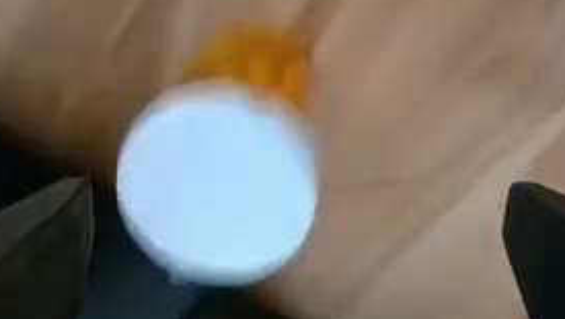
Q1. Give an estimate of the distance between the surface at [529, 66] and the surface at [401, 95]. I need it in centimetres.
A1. 4.1

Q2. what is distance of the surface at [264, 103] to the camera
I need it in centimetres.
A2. 15.4

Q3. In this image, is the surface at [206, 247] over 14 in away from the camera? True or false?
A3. false

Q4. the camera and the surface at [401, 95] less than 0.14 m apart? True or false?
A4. false

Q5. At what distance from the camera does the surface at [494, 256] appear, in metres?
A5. 0.251

